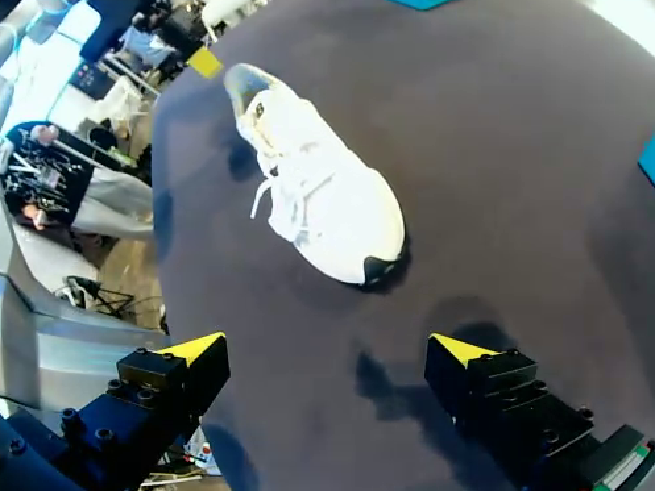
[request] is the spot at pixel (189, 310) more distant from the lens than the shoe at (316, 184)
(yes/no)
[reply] Yes
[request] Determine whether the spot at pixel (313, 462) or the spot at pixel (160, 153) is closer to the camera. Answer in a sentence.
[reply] The spot at pixel (313, 462) is nearer.
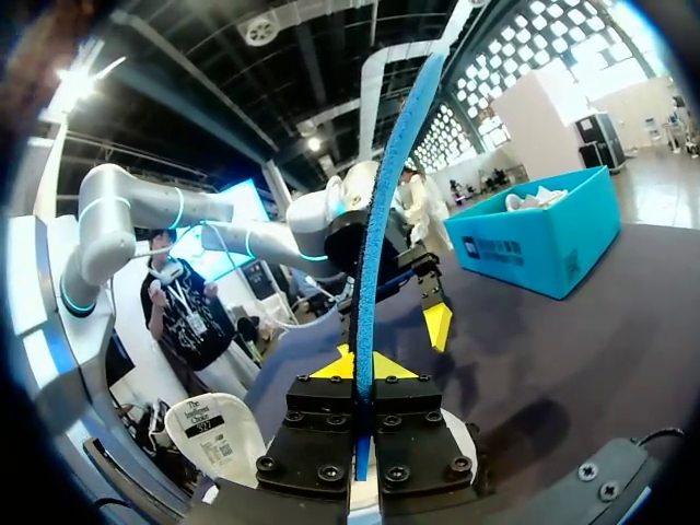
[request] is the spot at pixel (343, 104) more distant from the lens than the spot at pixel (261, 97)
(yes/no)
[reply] Yes
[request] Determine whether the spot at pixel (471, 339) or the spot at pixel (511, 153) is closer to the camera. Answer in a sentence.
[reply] The spot at pixel (471, 339) is nearer.
